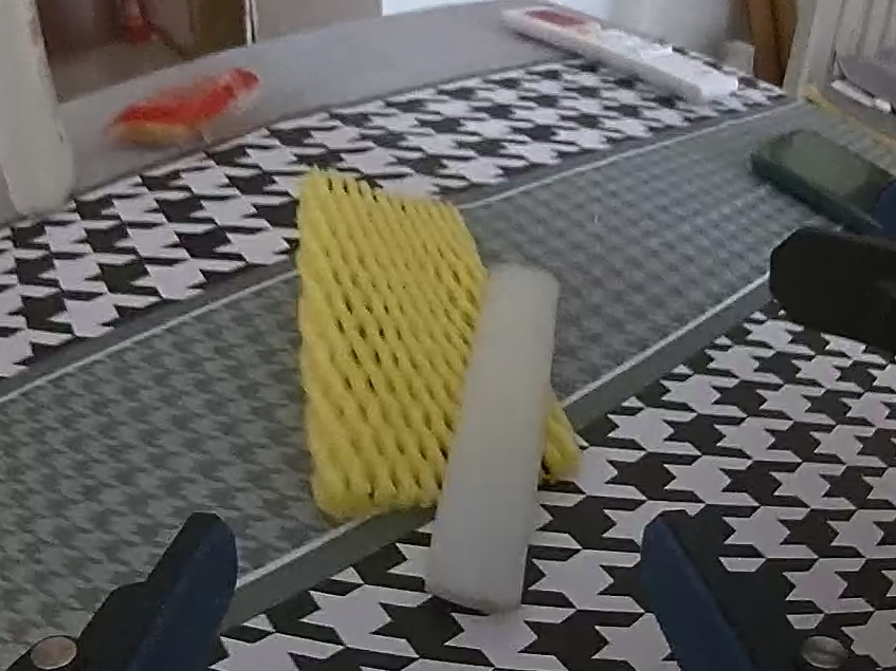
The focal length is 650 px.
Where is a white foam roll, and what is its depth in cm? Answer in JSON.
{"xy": [487, 508], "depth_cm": 14.4}
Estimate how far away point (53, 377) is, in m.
0.194
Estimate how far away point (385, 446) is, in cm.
15.8
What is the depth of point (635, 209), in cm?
27.2
